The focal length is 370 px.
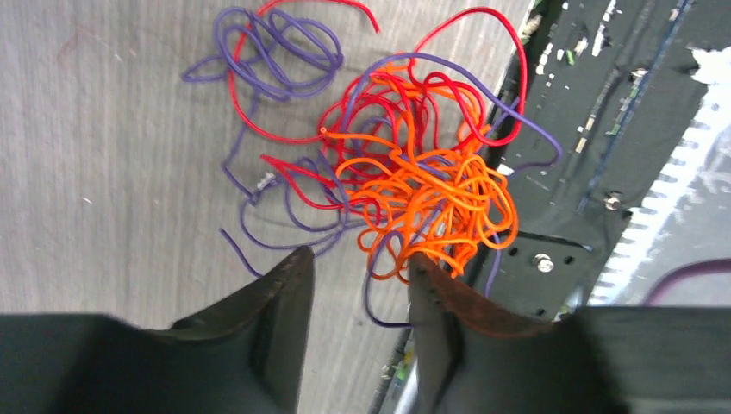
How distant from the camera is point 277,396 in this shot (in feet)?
0.298

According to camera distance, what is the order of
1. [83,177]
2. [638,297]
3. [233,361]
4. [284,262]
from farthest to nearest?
[638,297], [83,177], [284,262], [233,361]

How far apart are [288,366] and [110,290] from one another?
14.4 centimetres

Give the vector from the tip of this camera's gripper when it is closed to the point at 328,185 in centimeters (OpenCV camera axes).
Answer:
(-1.6, -3.0, 3.1)

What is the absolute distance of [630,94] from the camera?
0.634 ft

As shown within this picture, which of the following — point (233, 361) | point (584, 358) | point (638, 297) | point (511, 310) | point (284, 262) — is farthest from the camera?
point (638, 297)

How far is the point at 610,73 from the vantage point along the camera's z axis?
0.188 metres

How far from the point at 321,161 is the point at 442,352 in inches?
4.68

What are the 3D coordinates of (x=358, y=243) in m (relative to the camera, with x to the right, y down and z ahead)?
(-0.004, 0.019, 0.205)

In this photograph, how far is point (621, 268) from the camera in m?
0.246

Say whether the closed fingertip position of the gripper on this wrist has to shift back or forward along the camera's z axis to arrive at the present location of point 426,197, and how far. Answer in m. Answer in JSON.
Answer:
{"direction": "forward", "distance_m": 0.024}

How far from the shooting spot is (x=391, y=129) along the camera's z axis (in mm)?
178

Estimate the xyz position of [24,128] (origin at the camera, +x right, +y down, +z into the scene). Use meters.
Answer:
(-0.144, -0.034, 0.155)

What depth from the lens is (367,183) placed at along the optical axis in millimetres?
168

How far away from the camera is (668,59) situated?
18.8 centimetres

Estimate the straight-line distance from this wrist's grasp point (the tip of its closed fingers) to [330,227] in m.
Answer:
0.054

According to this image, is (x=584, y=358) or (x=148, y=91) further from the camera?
(x=148, y=91)

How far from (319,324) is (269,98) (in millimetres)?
135

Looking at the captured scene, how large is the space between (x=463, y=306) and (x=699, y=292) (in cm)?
28.9

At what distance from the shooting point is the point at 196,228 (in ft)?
0.615

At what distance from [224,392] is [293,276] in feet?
0.167

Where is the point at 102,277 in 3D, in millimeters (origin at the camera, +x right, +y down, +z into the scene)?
(-136, 35, 190)

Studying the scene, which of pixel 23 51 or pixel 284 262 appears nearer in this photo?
pixel 284 262

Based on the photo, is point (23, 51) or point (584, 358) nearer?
point (584, 358)

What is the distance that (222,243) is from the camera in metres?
0.193

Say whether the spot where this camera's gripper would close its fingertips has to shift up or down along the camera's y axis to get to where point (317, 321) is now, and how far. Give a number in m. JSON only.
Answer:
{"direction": "down", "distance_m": 0.050}

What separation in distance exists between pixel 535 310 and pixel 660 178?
4.27 inches
